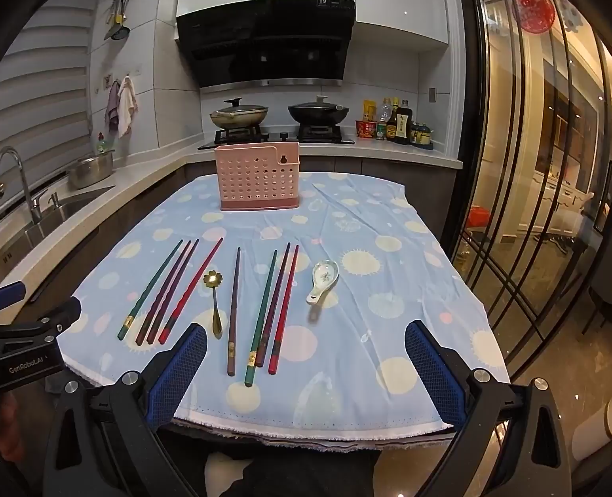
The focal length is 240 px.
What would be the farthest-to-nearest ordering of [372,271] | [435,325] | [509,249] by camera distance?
[509,249] → [372,271] → [435,325]

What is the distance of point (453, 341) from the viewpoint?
24.7 cm

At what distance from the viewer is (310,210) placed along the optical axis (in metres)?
0.549

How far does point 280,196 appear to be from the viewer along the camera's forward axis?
54.6 centimetres

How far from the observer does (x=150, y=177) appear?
2.340 ft

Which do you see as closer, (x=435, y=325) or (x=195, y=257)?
(x=435, y=325)

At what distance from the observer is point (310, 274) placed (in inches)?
14.19

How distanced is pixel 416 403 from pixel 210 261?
1.156 ft

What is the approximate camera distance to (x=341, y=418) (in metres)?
0.184

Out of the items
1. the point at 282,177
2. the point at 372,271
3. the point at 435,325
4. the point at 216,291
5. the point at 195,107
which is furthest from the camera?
the point at 195,107

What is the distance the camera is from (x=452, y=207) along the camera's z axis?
1136 millimetres

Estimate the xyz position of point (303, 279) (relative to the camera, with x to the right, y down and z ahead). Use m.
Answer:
(-0.004, 0.044, 0.350)

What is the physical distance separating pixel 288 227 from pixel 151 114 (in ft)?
3.185

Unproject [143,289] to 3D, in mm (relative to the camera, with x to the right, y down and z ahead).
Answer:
(-251, 60, 316)

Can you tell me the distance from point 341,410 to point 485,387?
6.81 inches

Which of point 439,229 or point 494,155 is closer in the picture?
point 494,155

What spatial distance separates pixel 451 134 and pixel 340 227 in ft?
3.403

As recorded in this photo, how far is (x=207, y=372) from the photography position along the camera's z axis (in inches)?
8.47

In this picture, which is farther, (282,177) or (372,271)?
(282,177)

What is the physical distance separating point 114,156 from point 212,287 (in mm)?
1182

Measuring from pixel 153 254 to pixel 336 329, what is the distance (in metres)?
0.353

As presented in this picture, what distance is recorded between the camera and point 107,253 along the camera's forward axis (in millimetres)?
527

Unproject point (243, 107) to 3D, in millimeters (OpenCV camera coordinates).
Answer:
(-327, -746, 1109)
